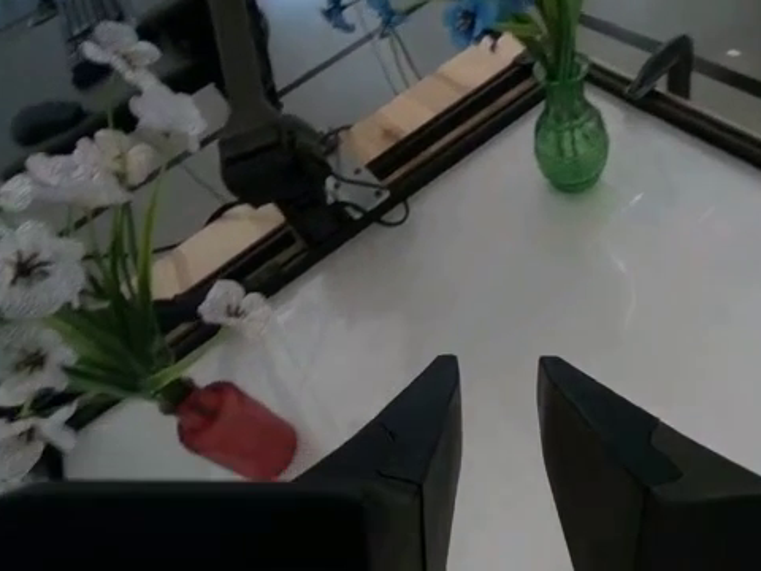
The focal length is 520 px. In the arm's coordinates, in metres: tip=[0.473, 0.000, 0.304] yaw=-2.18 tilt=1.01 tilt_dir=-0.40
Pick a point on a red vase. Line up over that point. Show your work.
Red vase: pixel (235, 429)
Spot straight below the gripper: (611, 566)
Error right in the picture: about -0.263 m
Error up in the picture: about 0.092 m
Picture right, in the arm's axes = (cos(yaw), sin(yaw)) = (cos(-2.18), sin(-2.18)) = (-0.572, -0.820)
Picture up, in the arm's axes = (-sin(yaw), cos(yaw)) = (0.820, -0.572)
Move = error right * picture right + error up * picture up = -0.263 * (-0.572, -0.820) + 0.092 * (0.820, -0.572) = (0.226, 0.163) m
New position = tip + move = (0.473, 0.000) + (0.226, 0.163) = (0.699, 0.163) m
Length of the move = sqrt(0.226^2 + 0.163^2) = 0.279 m
Lined up to begin with (within 0.02 m)? 0.279 >= 0.02, so no
